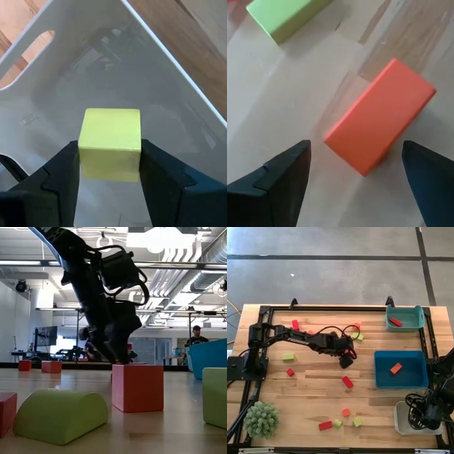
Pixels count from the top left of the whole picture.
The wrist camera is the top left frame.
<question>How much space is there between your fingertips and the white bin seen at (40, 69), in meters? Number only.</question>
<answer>0.130</answer>
